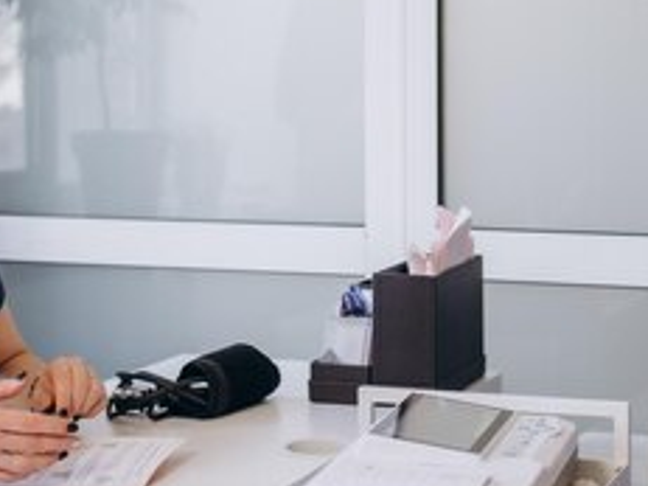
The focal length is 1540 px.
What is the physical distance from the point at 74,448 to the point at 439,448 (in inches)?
19.0

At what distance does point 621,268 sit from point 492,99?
0.37 metres

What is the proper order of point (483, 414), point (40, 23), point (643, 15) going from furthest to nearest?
point (40, 23)
point (643, 15)
point (483, 414)

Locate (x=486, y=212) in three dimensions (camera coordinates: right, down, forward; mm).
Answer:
(288, -55, 2720)

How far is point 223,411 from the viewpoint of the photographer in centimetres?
200

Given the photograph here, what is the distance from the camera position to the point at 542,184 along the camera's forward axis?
8.75 feet

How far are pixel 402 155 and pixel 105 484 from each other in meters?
1.25

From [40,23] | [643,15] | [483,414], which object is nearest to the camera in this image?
[483,414]

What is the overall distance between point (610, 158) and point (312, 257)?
1.90ft

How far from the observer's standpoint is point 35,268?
3.09 m

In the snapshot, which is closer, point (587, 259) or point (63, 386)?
point (63, 386)

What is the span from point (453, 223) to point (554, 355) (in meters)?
0.65

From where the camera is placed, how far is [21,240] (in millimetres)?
3080

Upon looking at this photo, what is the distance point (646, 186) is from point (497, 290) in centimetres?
32

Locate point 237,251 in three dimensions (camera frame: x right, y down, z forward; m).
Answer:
(-0.16, 0.01, 2.89)

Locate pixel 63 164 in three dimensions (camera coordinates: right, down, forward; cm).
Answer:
(-51, -15, 304)

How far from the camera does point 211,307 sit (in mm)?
2938

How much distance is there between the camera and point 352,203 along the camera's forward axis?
2.81m

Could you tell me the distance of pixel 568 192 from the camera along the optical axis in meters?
2.65

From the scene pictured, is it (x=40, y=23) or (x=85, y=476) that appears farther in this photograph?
(x=40, y=23)

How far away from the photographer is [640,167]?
2.60m

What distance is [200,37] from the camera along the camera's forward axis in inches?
114

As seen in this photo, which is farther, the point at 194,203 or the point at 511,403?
the point at 194,203
